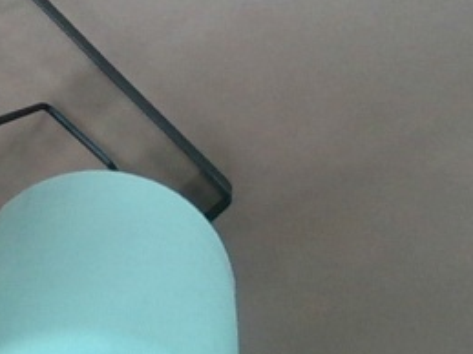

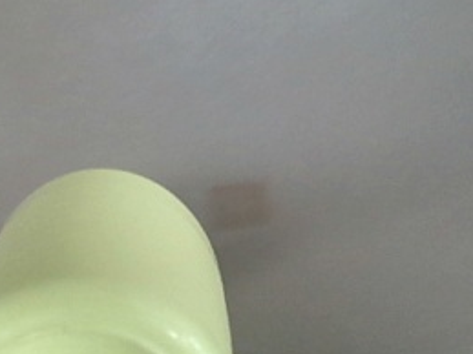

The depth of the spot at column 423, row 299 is 0.381 m.
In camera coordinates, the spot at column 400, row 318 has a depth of 0.382 m.
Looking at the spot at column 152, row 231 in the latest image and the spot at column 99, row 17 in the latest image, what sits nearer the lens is the spot at column 152, row 231 in the latest image.
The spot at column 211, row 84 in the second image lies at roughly 0.364 m from the camera.
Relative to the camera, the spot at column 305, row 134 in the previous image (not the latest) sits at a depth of 0.311 m.
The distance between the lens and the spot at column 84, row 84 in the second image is 0.362 m.
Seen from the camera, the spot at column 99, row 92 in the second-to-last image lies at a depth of 0.304 m.
